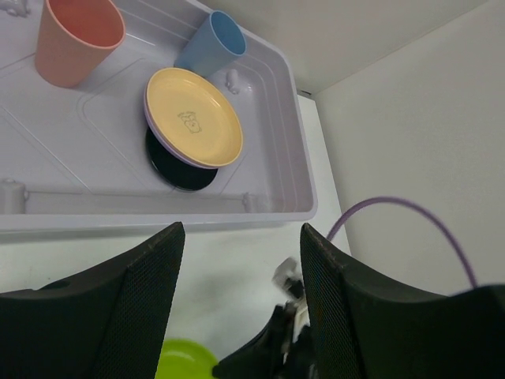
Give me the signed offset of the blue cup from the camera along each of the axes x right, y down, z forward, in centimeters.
(-5.8, -25.0, 51.6)
